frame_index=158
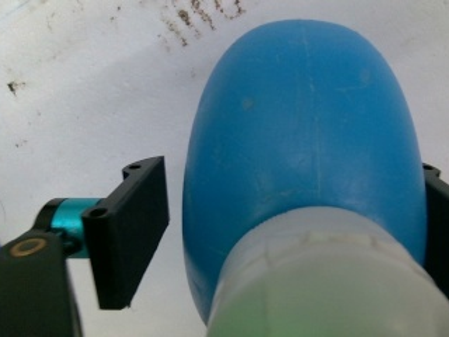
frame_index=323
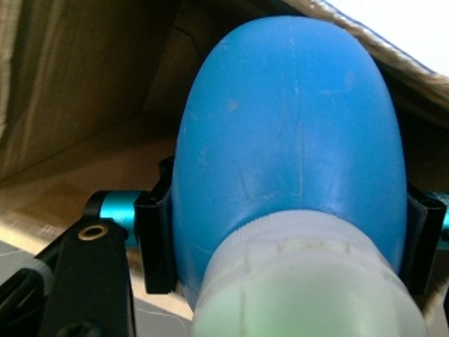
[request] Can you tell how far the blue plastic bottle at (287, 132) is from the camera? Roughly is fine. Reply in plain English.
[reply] The blue plastic bottle at (287, 132) has a depth from the camera of 7 cm.
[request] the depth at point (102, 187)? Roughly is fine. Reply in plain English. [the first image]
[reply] Looking through the camera, point (102, 187) is about 24 cm away.
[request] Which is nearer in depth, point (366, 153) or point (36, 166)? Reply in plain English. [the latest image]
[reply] Of point (366, 153) and point (36, 166), nearest the camera position is point (366, 153).
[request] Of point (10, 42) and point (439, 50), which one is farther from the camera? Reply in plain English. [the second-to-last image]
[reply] Between point (439, 50) and point (10, 42), the greater distance from the camera belongs to point (10, 42).
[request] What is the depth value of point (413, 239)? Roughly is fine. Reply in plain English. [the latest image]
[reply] The distance from the camera to point (413, 239) is 8 cm.
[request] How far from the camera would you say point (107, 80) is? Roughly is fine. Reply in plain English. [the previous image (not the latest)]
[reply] The camera is separated from point (107, 80) by 22 cm.
